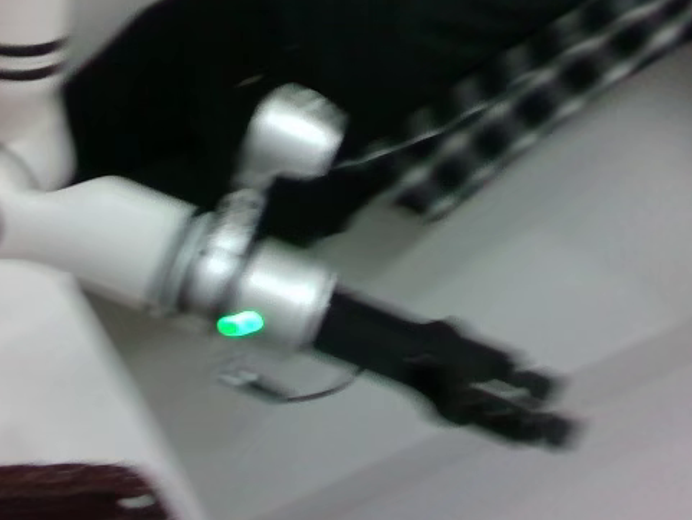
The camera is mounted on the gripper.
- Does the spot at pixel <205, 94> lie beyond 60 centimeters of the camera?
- Yes
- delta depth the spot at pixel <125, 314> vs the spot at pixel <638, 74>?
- Approx. 25 centimeters
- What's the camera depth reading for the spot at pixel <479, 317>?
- Approx. 153 centimeters
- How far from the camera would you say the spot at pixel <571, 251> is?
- Approx. 145 centimeters
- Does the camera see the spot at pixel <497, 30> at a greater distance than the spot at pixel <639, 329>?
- No
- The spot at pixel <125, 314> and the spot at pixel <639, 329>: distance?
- Approx. 90 centimeters
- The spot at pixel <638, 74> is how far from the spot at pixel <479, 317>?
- Approx. 47 centimeters
